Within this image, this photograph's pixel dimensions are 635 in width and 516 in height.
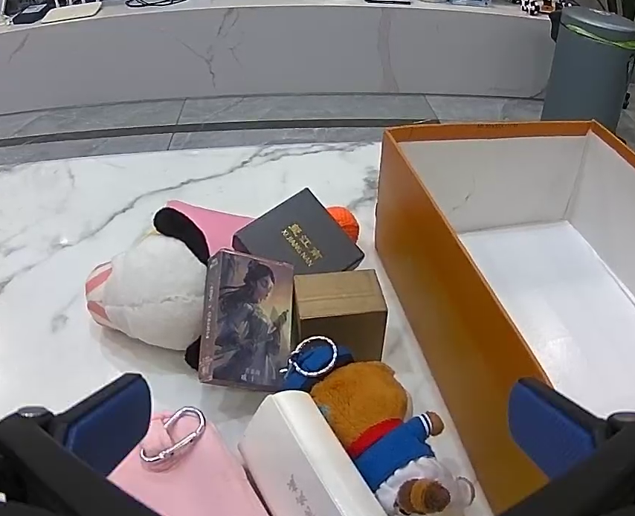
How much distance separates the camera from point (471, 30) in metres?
1.732

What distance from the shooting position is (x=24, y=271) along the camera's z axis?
0.460m

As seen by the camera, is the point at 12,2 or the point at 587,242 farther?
the point at 12,2

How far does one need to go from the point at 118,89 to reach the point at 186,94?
0.269m

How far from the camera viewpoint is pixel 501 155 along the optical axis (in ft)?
1.515

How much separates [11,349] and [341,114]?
1.566m

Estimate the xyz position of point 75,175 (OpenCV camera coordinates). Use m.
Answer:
(-0.279, -0.095, 0.592)

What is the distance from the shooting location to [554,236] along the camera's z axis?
501mm

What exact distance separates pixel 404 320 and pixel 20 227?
15.29 inches

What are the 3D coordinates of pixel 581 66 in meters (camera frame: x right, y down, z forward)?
(0.826, -0.599, 1.524)

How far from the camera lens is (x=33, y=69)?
1.860m

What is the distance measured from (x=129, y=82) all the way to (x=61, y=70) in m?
0.283

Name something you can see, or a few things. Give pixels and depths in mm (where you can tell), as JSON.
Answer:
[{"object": "orange box", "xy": [587, 267], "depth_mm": 468}, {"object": "black box", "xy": [300, 240], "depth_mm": 409}, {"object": "picture box", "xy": [248, 319]}, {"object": "white plush", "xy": [148, 285], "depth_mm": 367}, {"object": "white box", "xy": [300, 460]}, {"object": "bear toy", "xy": [379, 415]}]

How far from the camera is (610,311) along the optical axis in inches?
16.73

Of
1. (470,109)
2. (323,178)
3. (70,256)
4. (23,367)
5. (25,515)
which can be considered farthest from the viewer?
(470,109)

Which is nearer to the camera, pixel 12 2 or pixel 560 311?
pixel 560 311

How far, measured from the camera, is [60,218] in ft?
1.722

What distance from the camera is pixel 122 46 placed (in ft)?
6.110
